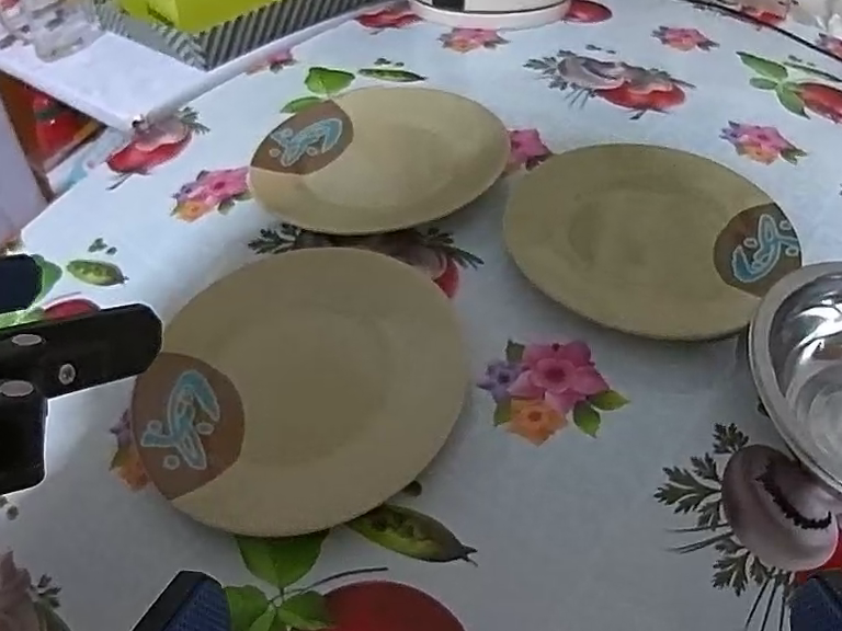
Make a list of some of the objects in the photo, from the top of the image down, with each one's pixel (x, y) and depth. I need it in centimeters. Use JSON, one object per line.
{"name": "beige plate", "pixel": [366, 160], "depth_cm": 37.3}
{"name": "beige plate", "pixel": [641, 240], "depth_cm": 33.4}
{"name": "beige plate", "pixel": [299, 391], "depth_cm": 27.7}

